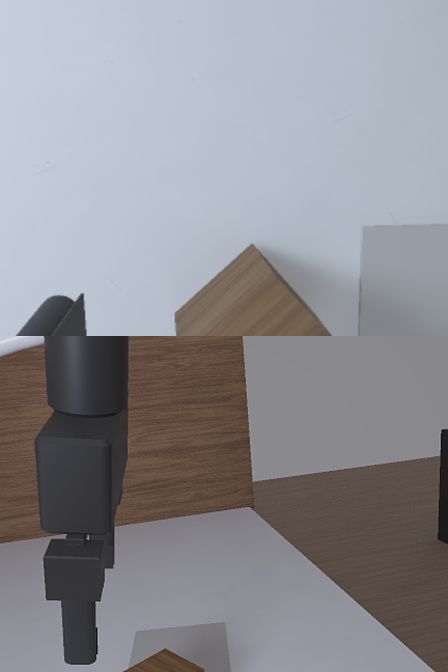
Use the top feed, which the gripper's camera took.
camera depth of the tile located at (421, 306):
303 millimetres
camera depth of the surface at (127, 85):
275 millimetres
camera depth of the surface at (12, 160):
272 millimetres
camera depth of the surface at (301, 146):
288 millimetres
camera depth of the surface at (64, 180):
276 millimetres
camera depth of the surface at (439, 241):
301 millimetres
